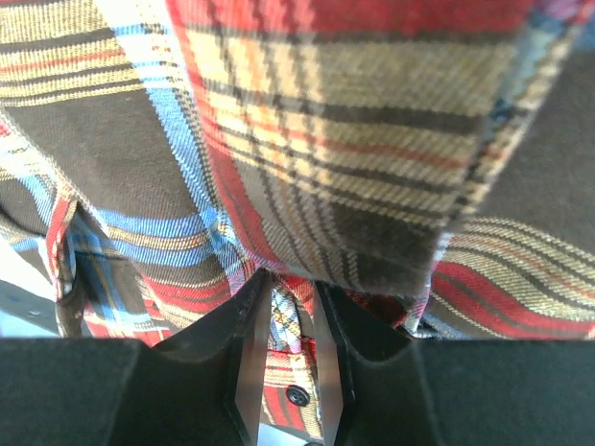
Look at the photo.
Input: Point to the plaid.
Output: (353,106)
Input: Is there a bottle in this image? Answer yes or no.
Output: no
